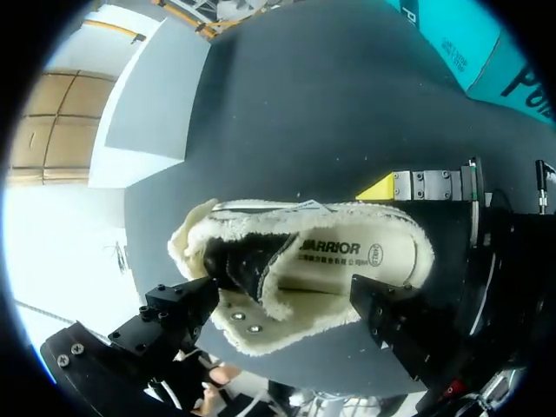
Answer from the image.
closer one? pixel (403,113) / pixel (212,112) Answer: Pixel (403,113)
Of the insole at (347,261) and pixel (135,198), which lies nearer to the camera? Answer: The insole at (347,261)
